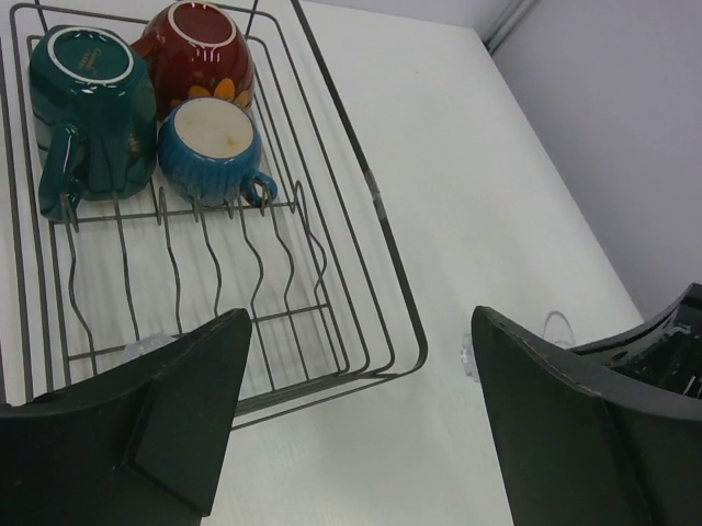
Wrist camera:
Q: Which way, left or right, should the dark-blue cup be dragged across the image to reach the teal mug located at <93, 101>?
A. left B. right
A: A
Q: When the dish rack located at <149, 263> is moved to the teal mug, is the motion up or down in the image?
A. up B. down
A: A
Q: The dark-blue cup remains still. In the picture, must the dish rack located at <149, 263> travel down or up to get to it?
A. down B. up
A: B
Q: To open up space between the gripper and the dish rack located at <149, 263>, which way should the gripper move sideways?
A. right B. left
A: A
